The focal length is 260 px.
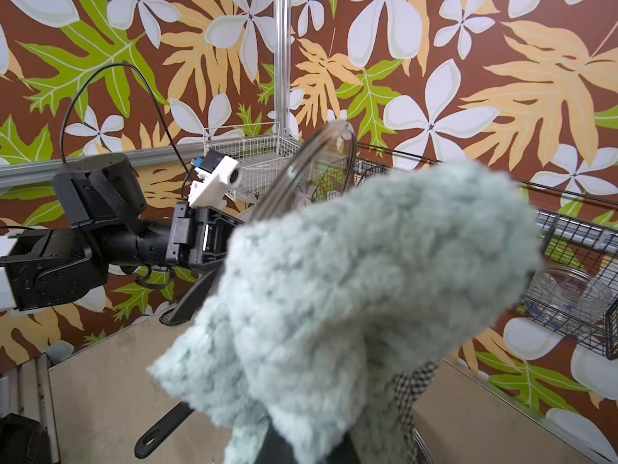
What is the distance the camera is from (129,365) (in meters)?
0.601

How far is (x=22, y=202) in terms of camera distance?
1.589 ft

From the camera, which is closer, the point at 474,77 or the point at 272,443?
the point at 272,443

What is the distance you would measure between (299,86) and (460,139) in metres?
0.483

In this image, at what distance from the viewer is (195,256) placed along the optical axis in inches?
10.82

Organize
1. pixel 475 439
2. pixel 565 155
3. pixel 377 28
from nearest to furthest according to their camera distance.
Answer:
1. pixel 565 155
2. pixel 475 439
3. pixel 377 28

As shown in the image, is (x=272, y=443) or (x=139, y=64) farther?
(x=139, y=64)

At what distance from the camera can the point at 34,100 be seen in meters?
0.453

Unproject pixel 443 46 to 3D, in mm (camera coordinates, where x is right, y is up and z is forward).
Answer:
(256, 331, 501)

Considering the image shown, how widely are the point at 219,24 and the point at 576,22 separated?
0.689 m

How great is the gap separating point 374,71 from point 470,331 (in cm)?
67.1

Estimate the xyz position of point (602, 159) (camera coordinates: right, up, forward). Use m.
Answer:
(0.449, 0.104, 0.407)

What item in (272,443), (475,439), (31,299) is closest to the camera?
(272,443)

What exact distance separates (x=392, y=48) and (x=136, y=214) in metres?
0.585

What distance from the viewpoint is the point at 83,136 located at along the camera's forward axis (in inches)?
20.39

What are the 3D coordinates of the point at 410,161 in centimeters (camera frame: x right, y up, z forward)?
(23.7, 15.4, 61.6)

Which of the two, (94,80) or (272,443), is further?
(94,80)

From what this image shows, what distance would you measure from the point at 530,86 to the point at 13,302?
747 millimetres

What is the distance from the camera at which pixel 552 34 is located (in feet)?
1.318

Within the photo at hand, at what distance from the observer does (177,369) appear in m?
0.077

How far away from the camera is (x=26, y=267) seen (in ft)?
0.819

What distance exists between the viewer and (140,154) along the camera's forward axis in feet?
1.897

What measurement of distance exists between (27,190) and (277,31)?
69.8 centimetres
